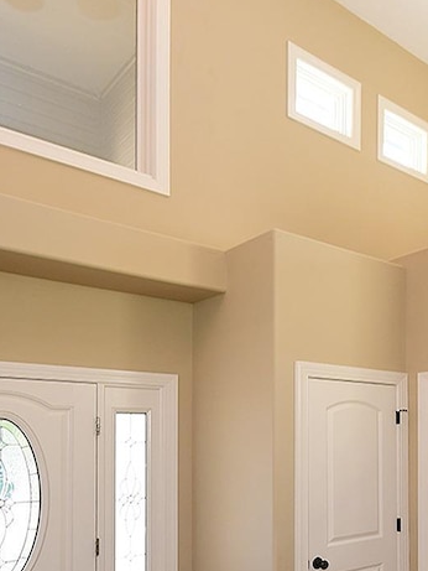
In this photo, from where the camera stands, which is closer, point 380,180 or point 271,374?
point 271,374

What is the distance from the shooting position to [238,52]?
14.9 ft

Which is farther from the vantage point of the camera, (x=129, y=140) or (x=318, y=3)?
(x=318, y=3)

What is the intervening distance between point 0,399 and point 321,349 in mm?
1820

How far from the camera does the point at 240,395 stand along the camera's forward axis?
376cm

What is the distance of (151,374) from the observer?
3978mm

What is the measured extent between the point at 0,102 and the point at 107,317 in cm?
129

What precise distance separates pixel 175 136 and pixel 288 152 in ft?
3.16

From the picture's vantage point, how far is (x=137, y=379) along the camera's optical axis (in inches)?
154

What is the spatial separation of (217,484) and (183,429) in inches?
16.6

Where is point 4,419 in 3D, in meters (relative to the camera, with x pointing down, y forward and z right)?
(0.71, 3.43, -1.12)

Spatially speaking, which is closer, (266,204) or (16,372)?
(16,372)

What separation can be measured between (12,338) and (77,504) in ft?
3.28

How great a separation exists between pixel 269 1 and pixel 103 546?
382cm

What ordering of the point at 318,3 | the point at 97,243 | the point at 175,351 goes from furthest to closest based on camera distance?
the point at 318,3
the point at 175,351
the point at 97,243

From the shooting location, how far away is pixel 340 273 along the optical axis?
13.1ft

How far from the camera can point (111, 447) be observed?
3765 mm

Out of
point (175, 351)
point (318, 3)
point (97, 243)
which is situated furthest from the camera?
point (318, 3)

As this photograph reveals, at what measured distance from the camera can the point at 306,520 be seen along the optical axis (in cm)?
356

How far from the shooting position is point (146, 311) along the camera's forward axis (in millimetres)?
4033

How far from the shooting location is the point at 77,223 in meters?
3.42

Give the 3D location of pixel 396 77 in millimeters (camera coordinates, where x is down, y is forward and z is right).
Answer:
(-1728, 5628, 1535)

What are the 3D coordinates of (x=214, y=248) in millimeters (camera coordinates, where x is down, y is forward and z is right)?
(-224, 4104, 5)
